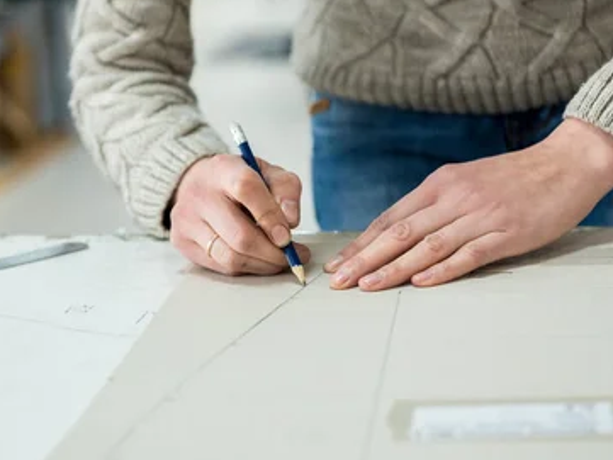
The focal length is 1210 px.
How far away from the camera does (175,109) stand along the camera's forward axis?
104cm

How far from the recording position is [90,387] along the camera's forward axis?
71cm

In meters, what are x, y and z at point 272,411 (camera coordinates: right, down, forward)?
(-0.02, 0.10, 0.67)

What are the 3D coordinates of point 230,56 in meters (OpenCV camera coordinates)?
(-0.34, -0.76, 5.33)

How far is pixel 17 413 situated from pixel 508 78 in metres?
0.60

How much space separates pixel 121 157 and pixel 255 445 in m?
0.46

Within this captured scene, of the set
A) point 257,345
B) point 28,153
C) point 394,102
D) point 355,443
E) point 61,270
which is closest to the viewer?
point 355,443

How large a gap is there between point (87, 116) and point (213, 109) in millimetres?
3259

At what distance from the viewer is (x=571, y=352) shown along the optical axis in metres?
0.73

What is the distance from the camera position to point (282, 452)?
0.62m

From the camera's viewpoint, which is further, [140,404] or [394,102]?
[394,102]

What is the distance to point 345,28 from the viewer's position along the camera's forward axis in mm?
1165

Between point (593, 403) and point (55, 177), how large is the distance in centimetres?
306

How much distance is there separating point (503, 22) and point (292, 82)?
371cm

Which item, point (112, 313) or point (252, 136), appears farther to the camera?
point (252, 136)

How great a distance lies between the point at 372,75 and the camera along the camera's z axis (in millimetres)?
1156

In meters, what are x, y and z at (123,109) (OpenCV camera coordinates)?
(-0.16, -0.10, 1.05)

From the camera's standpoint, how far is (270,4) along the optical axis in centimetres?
693

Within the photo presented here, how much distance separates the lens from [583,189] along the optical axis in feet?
3.05

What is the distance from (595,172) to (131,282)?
14.4 inches

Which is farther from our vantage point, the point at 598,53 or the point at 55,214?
the point at 55,214

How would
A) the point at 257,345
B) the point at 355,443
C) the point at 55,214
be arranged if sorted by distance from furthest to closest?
1. the point at 55,214
2. the point at 257,345
3. the point at 355,443

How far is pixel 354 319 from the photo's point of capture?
0.82m
